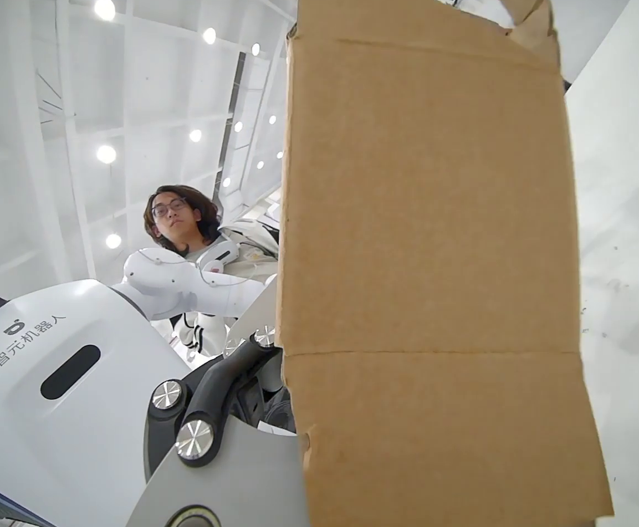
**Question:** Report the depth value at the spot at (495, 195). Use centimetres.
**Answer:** ~7.1 centimetres

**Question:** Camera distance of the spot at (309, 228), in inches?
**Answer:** ~2.7 inches

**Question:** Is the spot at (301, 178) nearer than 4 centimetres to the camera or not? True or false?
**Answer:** False

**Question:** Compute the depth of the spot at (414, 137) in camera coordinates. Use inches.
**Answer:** ~2.8 inches

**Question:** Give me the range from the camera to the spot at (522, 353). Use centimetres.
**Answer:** ~6.7 centimetres

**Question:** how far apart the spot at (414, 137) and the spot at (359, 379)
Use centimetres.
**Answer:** ~6.5 centimetres

